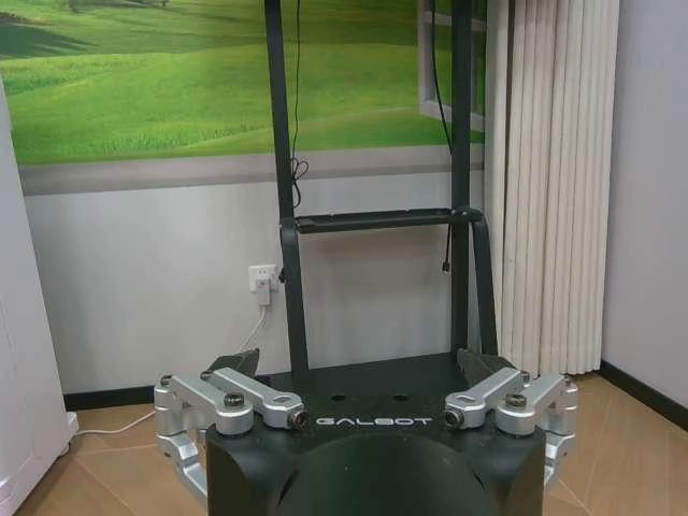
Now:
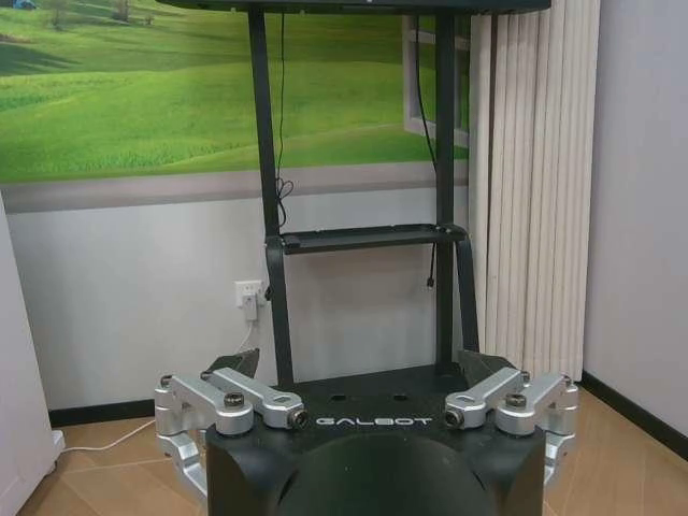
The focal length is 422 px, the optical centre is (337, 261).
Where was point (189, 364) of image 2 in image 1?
[202, 350]
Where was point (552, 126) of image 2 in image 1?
[570, 107]
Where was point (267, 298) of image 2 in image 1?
[281, 280]
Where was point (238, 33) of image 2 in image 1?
[252, 15]
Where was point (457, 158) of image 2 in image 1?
[473, 142]
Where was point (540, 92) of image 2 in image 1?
[558, 73]
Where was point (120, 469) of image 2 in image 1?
[135, 451]
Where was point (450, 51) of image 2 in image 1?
[467, 32]
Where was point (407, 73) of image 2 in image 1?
[423, 56]
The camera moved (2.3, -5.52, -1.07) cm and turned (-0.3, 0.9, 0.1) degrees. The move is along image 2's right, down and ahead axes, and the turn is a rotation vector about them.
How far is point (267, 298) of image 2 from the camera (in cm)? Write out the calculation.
Match in image 1: (281, 280)
Lens distortion: small
With the camera's turn undone = (281, 280) rotated by (0.3, -0.9, -0.1) degrees = (274, 278)
Parallax in y = 278 - 298 = -20 px
Pixels from centre = 278 - 261 = 17 px
Depth = (focal length × move down - pixels from centre × move ahead) / parallax = (422 × (-5.52) - 17 × (-1.07)) / (-20) = (-2329.44 - (-18.19)) / (-20) = -2311.25 / (-20) = 115.6 cm
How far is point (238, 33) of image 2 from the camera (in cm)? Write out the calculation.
Match in image 1: (252, 15)
Lens distortion: small
With the camera's turn undone = (252, 15) rotated by (0.3, -0.9, -0.1) degrees = (244, 11)
Parallax in y = 11 - 33 = -22 px
Pixels from centre = 11 - 261 = -250 px
Depth = (focal length × move down - pixels from centre × move ahead) / parallax = (422 × (-5.52) - (-250) × (-1.07)) / (-22) = (-2329.44 - 267.5) / (-22) = -2596.94 / (-22) = 118.0 cm
